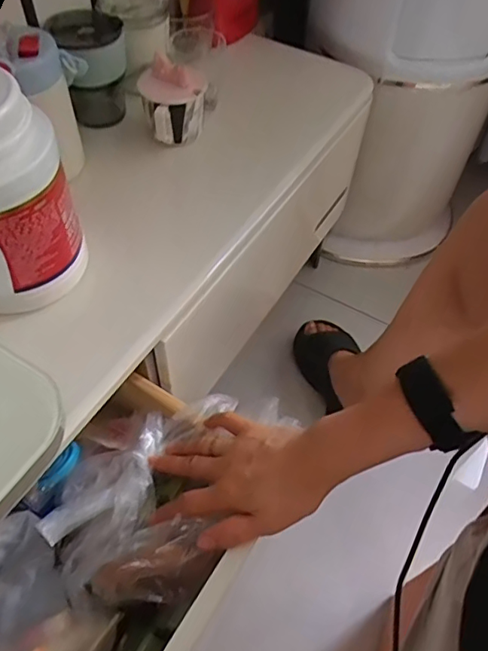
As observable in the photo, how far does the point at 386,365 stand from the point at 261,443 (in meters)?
0.341

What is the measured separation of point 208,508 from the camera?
0.409 meters

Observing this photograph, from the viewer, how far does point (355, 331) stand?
3.330 feet

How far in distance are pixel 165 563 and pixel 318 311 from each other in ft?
2.382

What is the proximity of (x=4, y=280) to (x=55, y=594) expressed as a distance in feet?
0.872

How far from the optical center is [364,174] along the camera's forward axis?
1.060 meters

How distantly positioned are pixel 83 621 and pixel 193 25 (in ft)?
2.332

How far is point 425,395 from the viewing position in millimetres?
356

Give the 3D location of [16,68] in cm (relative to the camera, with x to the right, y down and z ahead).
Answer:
(-20.7, -23.3, 47.3)

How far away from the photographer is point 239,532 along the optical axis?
388mm

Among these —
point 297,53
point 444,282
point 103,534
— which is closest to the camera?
point 103,534

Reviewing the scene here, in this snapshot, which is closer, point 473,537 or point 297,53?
point 473,537

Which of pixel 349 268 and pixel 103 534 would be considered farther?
pixel 349 268

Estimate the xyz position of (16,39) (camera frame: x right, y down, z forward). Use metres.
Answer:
(-0.219, -0.275, 0.500)

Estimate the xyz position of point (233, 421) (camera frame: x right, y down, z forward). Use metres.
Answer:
(-0.009, 0.085, 0.461)

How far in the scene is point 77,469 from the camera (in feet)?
1.628

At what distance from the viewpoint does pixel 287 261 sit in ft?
3.452

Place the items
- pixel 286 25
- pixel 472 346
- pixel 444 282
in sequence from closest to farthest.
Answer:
pixel 472 346
pixel 444 282
pixel 286 25

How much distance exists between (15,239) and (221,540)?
28.4 centimetres

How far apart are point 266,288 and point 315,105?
336 mm

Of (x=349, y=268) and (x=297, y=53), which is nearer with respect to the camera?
(x=297, y=53)

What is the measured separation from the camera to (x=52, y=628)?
1.365ft

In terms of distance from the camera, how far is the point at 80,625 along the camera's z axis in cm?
42.3
